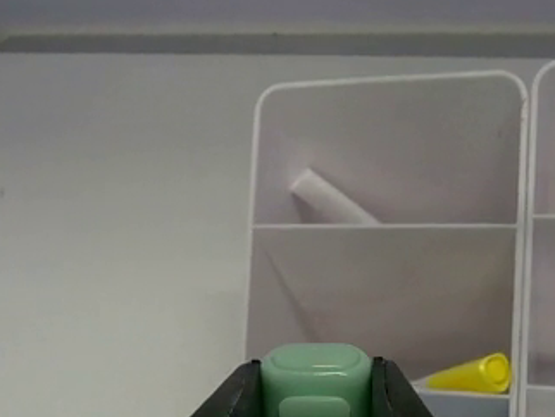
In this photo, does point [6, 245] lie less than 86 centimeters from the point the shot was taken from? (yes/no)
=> Yes
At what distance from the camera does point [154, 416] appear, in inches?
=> Roughly 13.4 inches from the viewpoint.
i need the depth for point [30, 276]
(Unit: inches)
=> 16.8 inches.
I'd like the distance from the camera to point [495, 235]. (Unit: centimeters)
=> Its depth is about 21.8 centimeters.
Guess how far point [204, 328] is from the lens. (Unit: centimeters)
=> Around 36.4 centimeters.
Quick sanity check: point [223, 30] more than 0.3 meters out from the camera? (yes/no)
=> Yes
